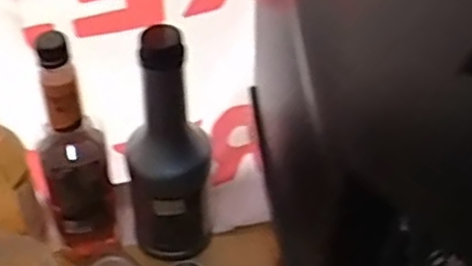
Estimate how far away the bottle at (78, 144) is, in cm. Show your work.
Endpoints: (46, 31), (98, 256)
True size ≈ 22.9 cm
Apparent size = sqrt((98 - 46)^2 + (256 - 31)^2) = 231 px
Focal length ≈ 680 px
Depth = focal length * true size / apparent size = 680 * 22.9 / 231 = 67.4 cm
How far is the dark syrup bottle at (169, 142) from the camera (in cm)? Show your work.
Endpoints: (167, 24), (167, 260)
True size ≈ 23.6 cm
Apparent size = 260 - 24 = 236 px
Depth = focal length * true size / apparent size = 680 * 23.6 / 236 = 68.0 cm
